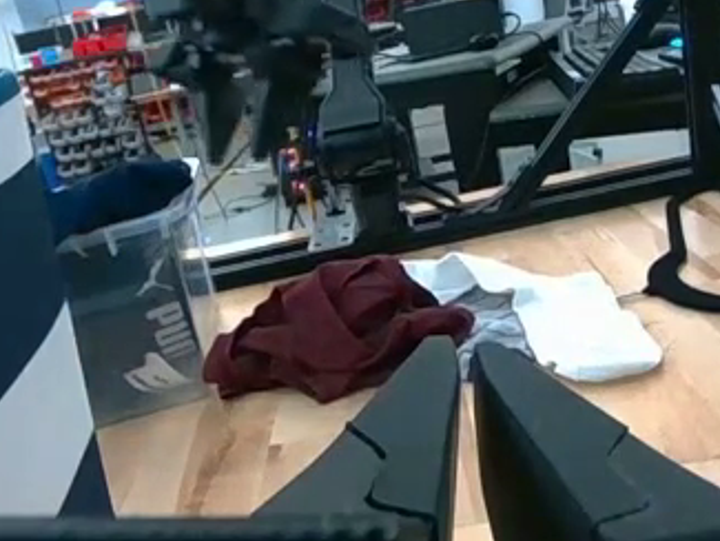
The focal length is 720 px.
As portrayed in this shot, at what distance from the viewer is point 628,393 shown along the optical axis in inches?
21.43

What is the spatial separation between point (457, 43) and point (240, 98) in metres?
1.203

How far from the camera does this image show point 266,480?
0.546 m

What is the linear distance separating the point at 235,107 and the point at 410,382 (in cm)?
47.6

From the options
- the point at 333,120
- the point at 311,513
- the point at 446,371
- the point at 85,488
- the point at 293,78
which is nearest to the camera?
the point at 311,513

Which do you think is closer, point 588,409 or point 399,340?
point 588,409

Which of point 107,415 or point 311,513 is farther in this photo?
point 107,415

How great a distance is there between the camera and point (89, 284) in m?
0.601

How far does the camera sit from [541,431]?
76mm

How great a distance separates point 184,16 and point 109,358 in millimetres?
304

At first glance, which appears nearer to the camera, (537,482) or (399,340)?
(537,482)

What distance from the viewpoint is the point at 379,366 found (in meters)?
0.623

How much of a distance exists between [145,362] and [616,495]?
63.3cm

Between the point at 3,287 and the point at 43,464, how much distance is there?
8.4 cm

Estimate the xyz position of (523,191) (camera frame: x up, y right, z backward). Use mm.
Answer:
(106, 222, -957)

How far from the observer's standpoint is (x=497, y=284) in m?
0.754

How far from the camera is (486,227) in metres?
0.951

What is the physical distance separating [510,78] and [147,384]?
1.163 metres

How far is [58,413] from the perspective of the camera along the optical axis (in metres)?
0.336

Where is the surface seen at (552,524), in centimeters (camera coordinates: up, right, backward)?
(-2.5, 1.9, -7.0)

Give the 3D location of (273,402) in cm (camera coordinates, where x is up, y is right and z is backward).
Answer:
(-11.7, -7.6, -65.1)

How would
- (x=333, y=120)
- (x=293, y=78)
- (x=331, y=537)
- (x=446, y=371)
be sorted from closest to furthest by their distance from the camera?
(x=331, y=537) → (x=446, y=371) → (x=293, y=78) → (x=333, y=120)

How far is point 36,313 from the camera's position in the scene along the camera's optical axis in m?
0.314
